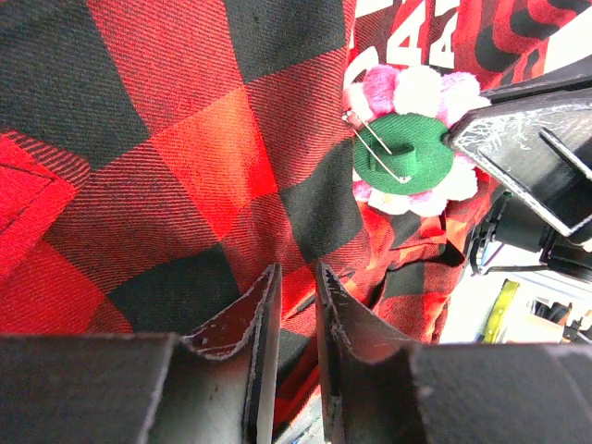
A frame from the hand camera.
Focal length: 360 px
Query: How far away from the fingertips is the brooch at x=404, y=153?
A) 2.5 inches
B) 5.3 inches
Result: A
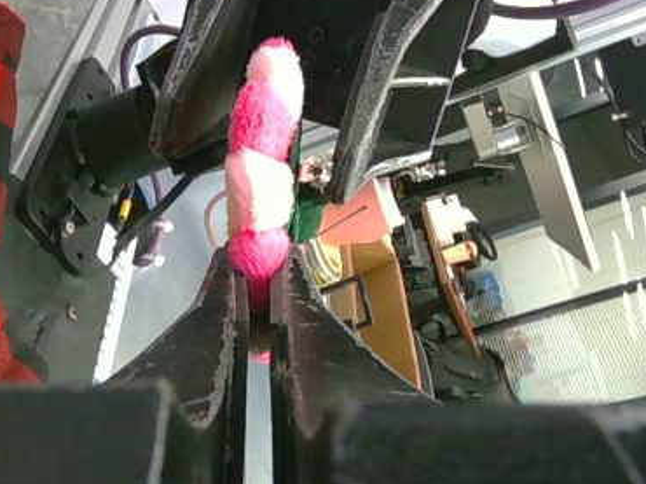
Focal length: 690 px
Query: How far away from the fingertips is the brooch at x=264, y=161?
A) 0.3 inches
B) 0.6 inches
C) 2.6 inches
D) 1.3 inches
Result: D
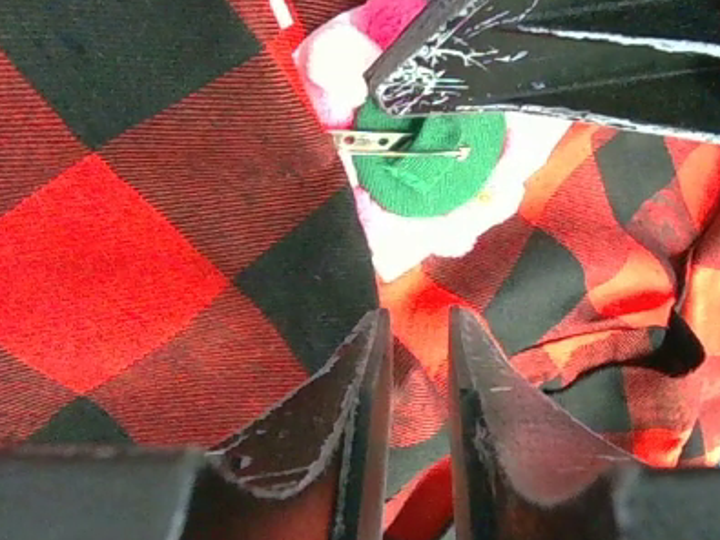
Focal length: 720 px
Query: How far away from the fingertips is the garment at x=53, y=218?
A) 6.1 inches
B) 2.9 inches
Result: B
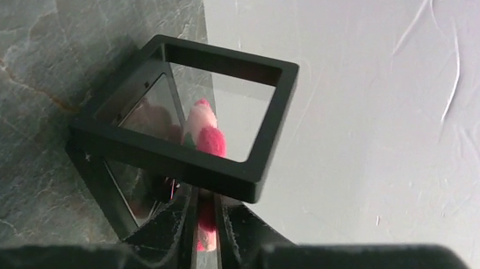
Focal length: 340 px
Query: How far away from the fingertips is the pink-and-white brooch at x=210, y=140?
A) 1.1 inches
B) 1.8 inches
Result: A
